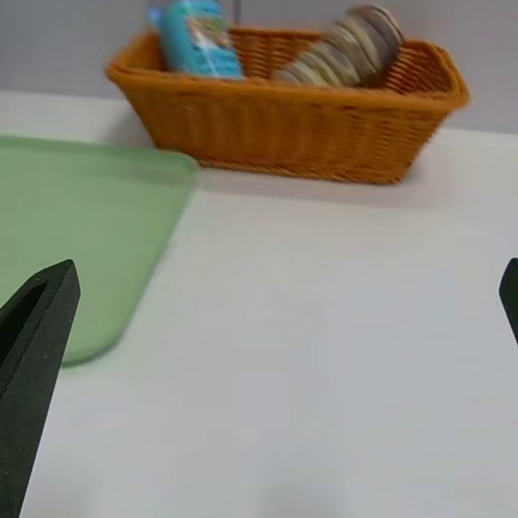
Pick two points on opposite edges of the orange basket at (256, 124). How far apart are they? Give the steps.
Actual size ≈ 25.5 cm
Edge pixels: (121, 89), (447, 116)
Size in the image = √((447 - 121)² + (116 - 89)²) = 327 px
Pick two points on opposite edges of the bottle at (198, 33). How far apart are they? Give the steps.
Actual size ≈ 6.1 cm
Edge pixels: (163, 45), (226, 24)
Size in the image = √((226 - 163)² + (45 - 24)²) = 66 px
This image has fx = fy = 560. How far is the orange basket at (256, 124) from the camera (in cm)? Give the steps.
Distance from the camera = focal length × actual size / size in the image = 560 × 25.5 / 327 = 43.7 cm
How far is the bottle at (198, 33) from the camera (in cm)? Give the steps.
Distance from the camera = focal length × actual size / size in the image = 560 × 6.1 / 66 = 51.8 cm
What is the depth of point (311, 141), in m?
0.455
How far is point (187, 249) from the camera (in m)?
0.396
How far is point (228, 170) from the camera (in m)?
0.502
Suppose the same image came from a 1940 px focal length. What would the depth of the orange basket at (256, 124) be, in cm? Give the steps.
Distance from the camera = focal length × actual size / size in the image = 1940 × 25.5 / 327 = 151.3 cm
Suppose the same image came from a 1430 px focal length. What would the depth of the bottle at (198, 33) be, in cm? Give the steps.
Distance from the camera = focal length × actual size / size in the image = 1430 × 6.1 / 66 = 132.2 cm
